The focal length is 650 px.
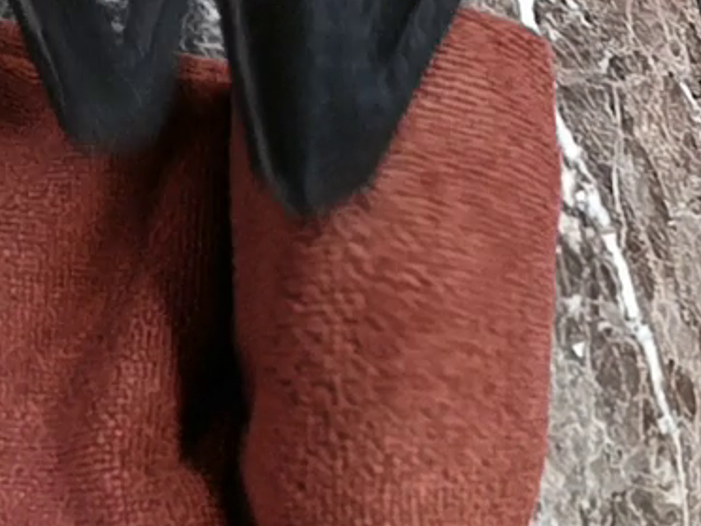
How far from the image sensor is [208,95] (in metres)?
0.114

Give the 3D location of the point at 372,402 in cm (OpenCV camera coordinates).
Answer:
(0.3, 1.7, 7.9)

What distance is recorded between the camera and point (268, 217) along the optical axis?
0.293ft

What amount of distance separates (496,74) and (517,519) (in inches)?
2.60

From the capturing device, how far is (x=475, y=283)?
3.37 inches

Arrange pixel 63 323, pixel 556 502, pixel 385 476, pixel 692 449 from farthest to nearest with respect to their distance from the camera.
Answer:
1. pixel 692 449
2. pixel 556 502
3. pixel 63 323
4. pixel 385 476

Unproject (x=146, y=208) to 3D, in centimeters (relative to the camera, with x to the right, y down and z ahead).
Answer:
(-3.4, -0.9, 10.5)

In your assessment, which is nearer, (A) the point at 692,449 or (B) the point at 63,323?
(B) the point at 63,323

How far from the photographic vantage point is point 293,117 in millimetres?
62

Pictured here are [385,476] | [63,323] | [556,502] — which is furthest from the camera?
[556,502]

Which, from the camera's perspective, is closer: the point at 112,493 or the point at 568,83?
the point at 112,493

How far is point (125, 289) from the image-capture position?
0.100 meters

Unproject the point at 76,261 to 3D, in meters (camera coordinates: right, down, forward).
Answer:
(-0.045, -0.001, 0.101)

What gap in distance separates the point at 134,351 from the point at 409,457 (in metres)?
0.046

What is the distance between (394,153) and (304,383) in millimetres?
32

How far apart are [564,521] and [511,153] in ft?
0.315

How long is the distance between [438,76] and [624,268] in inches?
4.11

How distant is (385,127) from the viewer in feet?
0.247

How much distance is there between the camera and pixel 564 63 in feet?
0.586

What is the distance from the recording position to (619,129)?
0.181 meters

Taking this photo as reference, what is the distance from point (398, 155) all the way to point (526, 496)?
5.3cm

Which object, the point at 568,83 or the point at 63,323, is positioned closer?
the point at 63,323

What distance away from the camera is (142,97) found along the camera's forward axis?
3.54 inches
